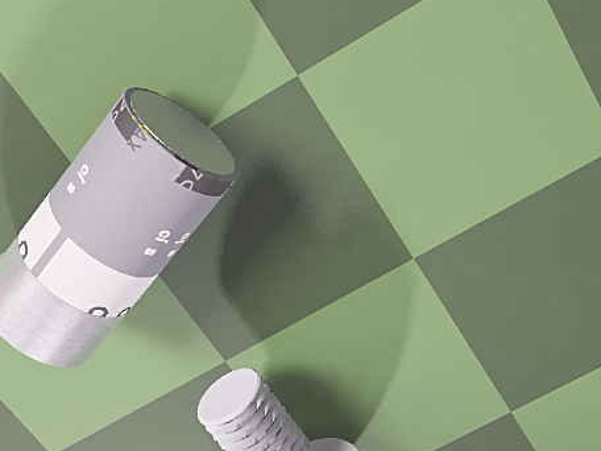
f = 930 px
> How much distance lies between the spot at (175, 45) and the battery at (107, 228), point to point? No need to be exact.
4 cm.
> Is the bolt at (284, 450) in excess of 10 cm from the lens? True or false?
True.
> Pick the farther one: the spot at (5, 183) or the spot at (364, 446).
The spot at (364, 446).
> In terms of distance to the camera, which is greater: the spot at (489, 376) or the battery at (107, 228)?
The spot at (489, 376).
